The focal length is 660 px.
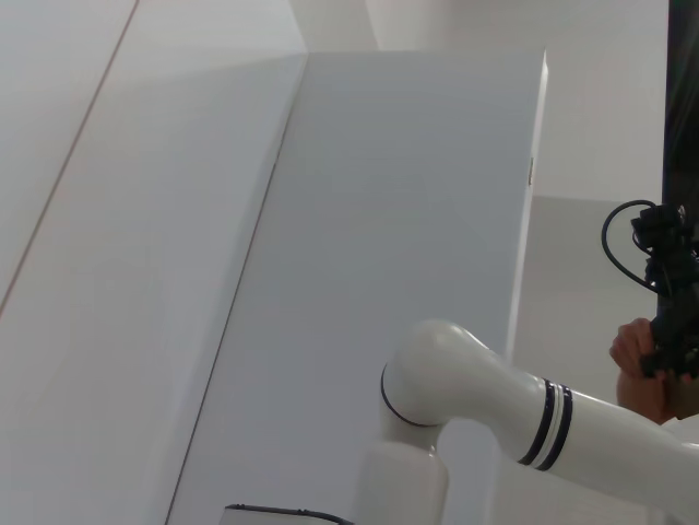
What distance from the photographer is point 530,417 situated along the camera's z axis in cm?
50.7

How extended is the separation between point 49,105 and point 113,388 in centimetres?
30.5

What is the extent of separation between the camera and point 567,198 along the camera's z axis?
2029 mm

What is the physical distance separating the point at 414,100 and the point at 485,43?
1.411m

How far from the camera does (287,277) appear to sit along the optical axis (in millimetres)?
957

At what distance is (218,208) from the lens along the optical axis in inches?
35.29

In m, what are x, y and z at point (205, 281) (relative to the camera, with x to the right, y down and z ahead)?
(-0.181, 0.022, 0.884)

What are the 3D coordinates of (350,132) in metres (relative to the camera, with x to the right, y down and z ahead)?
(0.012, -0.205, 1.027)

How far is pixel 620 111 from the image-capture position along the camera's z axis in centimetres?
207.0

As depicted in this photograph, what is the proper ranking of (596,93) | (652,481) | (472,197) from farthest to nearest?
(596,93), (472,197), (652,481)

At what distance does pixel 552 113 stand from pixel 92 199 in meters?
1.780

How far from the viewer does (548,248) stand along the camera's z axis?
78.21 inches

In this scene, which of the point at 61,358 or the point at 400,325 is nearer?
the point at 61,358

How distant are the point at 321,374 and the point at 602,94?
64.14 inches

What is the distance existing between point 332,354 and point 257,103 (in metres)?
0.378

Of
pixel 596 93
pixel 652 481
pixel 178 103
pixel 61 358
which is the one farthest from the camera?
pixel 596 93

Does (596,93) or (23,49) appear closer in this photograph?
(23,49)

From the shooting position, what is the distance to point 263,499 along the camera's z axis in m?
0.848

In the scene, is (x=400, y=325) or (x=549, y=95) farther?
(x=549, y=95)

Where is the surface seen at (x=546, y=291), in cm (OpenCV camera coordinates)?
(59.4, 7.6, 194.4)

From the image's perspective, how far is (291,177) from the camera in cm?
102.0

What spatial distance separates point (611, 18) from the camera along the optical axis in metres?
2.194

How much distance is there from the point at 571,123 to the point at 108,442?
5.903 ft
